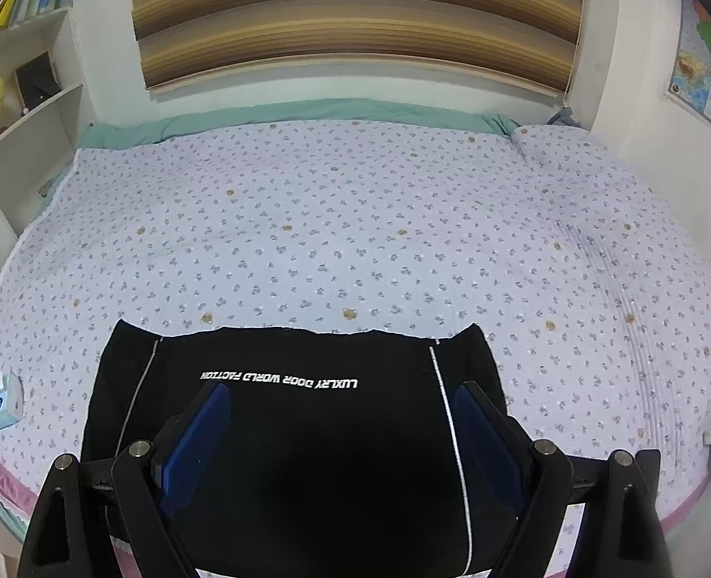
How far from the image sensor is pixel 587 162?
22.94 inches

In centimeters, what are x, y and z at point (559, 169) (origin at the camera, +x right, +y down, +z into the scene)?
(53.4, -31.8, 63.5)

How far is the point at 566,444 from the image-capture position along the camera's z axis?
13.02 inches

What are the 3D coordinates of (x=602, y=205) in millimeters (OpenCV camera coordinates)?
(577, -204, 530)

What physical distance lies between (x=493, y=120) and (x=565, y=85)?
1.084 ft

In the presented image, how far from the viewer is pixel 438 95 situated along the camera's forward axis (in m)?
0.777

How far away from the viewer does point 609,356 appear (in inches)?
16.05

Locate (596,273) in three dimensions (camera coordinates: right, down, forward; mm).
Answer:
(497, -38, 492)

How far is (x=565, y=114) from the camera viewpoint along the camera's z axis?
67.1 centimetres

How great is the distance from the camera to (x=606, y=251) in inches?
19.49

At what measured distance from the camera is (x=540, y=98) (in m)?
0.732

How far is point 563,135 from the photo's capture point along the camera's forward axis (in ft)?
2.099

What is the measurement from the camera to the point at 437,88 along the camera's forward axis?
0.758 meters
